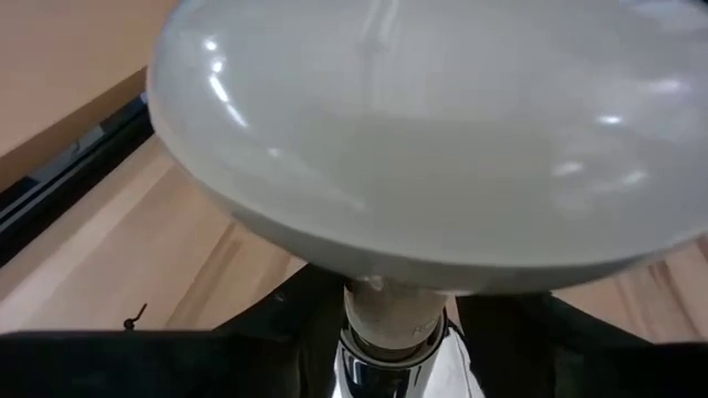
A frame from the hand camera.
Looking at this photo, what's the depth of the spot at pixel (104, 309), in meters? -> 0.219
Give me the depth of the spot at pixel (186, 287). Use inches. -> 9.1
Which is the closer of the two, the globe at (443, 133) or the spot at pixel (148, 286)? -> globe at (443, 133)
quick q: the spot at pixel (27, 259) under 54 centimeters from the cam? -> Yes
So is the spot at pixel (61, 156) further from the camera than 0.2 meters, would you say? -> Yes
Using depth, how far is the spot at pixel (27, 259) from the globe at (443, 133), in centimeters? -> 30.9
